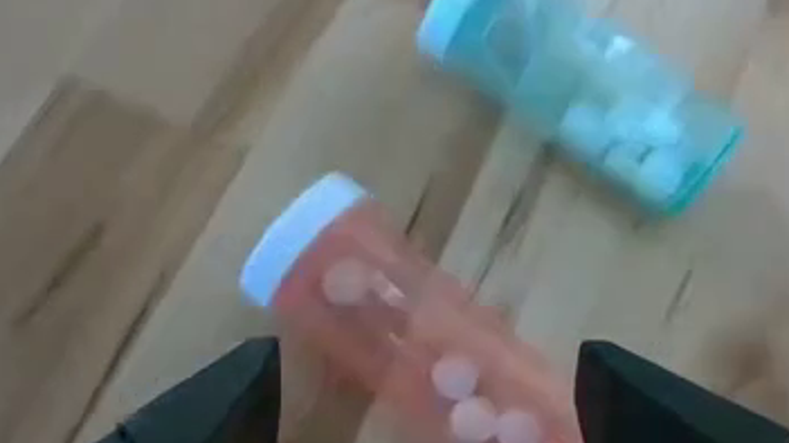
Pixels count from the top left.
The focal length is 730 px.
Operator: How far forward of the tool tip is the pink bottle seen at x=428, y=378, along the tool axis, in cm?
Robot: 2.1 cm
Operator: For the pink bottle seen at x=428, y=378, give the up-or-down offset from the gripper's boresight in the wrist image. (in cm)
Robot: 1.3 cm down
